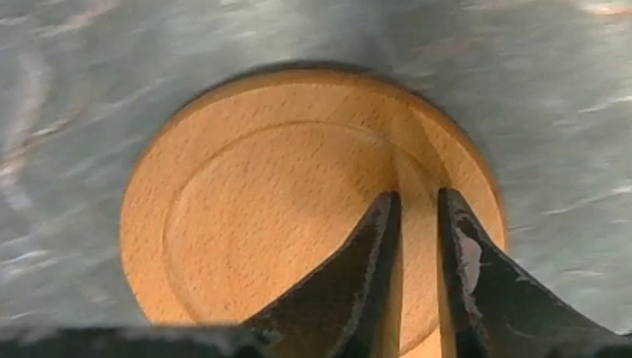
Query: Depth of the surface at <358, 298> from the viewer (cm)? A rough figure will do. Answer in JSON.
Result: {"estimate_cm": 9}
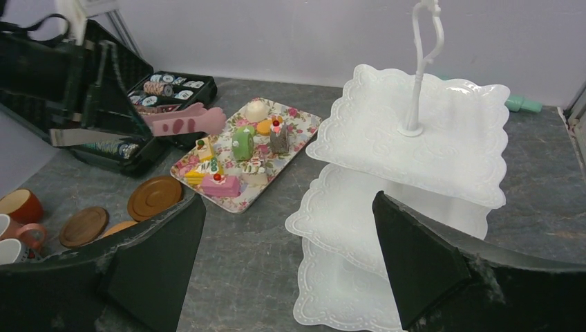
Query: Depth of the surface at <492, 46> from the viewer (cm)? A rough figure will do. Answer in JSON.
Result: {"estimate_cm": 60}
